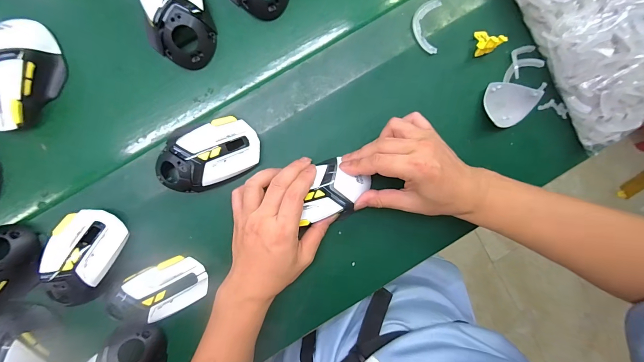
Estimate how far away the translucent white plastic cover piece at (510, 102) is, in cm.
35.1
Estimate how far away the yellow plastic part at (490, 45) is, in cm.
34.4
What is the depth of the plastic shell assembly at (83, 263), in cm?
31.3
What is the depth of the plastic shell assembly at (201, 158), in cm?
31.9
